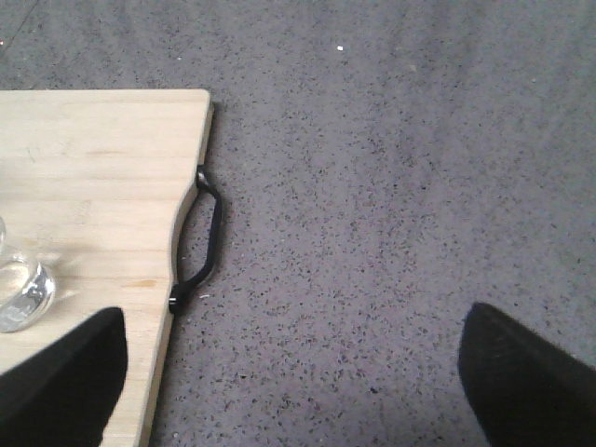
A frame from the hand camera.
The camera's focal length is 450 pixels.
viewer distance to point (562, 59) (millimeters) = 415
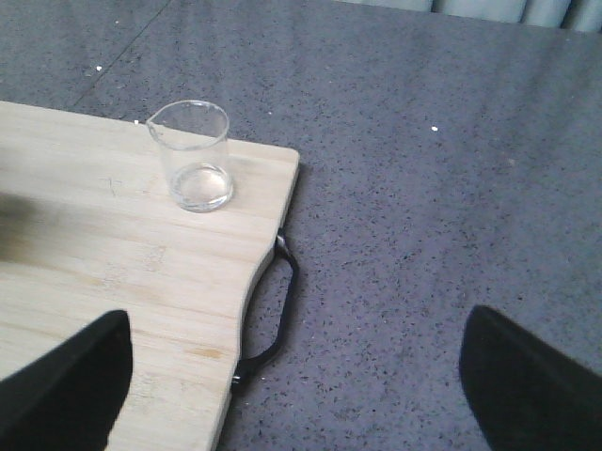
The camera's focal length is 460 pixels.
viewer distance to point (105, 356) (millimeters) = 100
